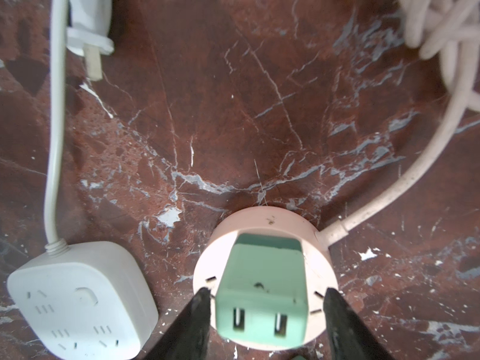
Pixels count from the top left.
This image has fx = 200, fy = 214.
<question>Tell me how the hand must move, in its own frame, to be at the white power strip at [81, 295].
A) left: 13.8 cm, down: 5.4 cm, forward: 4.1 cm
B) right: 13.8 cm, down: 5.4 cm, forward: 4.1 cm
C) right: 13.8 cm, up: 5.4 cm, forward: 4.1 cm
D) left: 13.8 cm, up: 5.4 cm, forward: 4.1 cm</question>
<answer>A) left: 13.8 cm, down: 5.4 cm, forward: 4.1 cm</answer>
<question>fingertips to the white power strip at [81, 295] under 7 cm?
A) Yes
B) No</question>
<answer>B) No</answer>
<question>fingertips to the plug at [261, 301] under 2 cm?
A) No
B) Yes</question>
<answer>B) Yes</answer>
